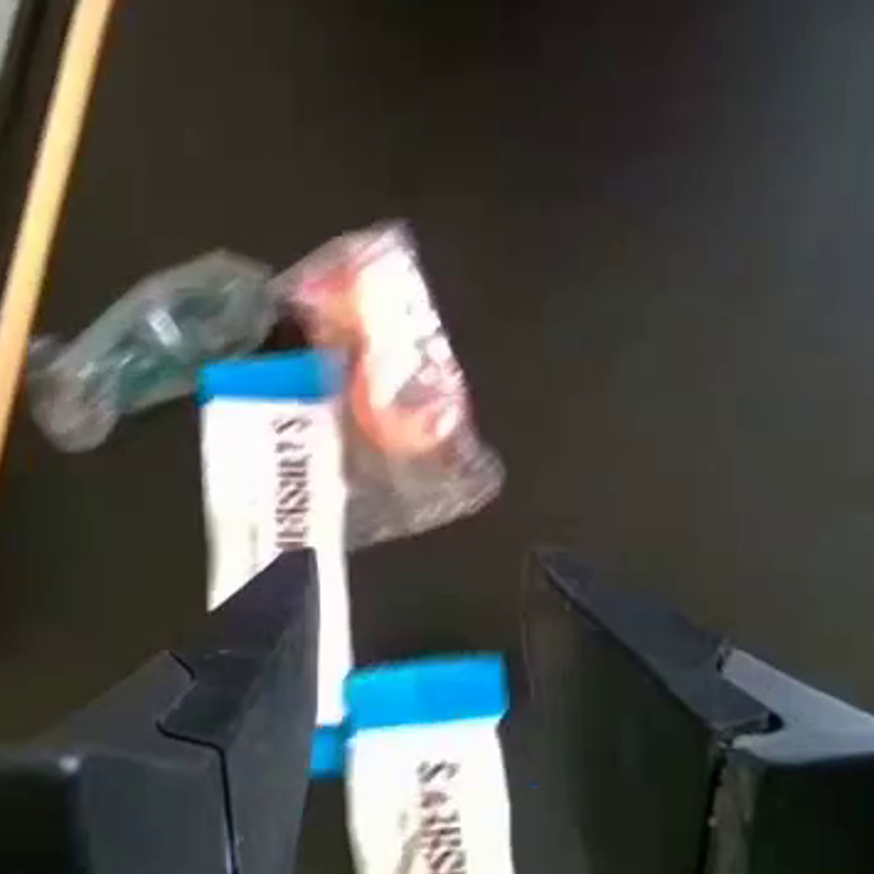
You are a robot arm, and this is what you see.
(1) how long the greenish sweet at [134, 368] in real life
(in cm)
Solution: Around 6.8 cm long.
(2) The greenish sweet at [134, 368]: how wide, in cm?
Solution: About 2.8 cm.
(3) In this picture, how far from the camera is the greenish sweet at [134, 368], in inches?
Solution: 7.5 in from the camera.
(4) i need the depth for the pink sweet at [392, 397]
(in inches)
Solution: 6.9 in from the camera.
